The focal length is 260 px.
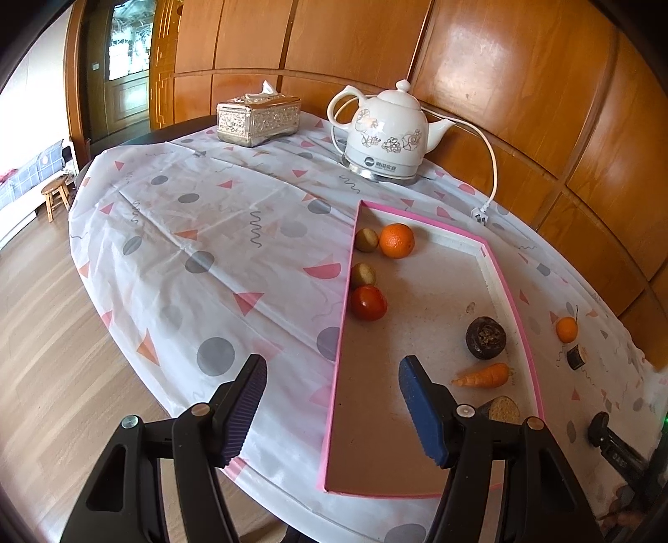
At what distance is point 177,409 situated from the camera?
0.161m

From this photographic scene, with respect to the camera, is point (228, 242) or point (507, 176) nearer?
point (228, 242)

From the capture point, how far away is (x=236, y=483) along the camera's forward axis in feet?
0.453

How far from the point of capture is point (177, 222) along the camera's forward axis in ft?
0.839

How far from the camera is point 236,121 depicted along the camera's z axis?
410 mm

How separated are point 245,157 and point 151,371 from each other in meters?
0.386

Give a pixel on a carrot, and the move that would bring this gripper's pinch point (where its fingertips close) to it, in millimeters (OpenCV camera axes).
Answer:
[484,375], offset (128, 36, 48)

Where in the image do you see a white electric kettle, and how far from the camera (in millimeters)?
(386, 139), 363 millimeters

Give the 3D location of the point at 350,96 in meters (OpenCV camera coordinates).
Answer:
(0.043, -0.433, 0.452)

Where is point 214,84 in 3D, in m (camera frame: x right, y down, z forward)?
(-0.434, -0.768, 0.647)

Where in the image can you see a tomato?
(368,303)

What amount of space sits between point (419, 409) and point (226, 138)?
0.591m

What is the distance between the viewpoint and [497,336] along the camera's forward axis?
0.651 feet

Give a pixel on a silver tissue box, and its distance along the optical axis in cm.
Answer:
[257,114], 40.2 cm

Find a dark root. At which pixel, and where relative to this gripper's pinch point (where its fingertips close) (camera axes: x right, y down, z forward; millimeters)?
(484, 338), offset (137, 7, 66)

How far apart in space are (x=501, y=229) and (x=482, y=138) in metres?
0.193

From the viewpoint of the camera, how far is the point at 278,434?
14.8cm

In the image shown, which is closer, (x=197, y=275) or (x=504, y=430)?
(x=504, y=430)

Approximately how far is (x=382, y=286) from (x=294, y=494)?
0.195 meters

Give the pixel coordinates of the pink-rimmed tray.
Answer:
(340,329)

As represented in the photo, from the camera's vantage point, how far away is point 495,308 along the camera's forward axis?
0.254 metres

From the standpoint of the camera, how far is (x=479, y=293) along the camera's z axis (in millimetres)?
268
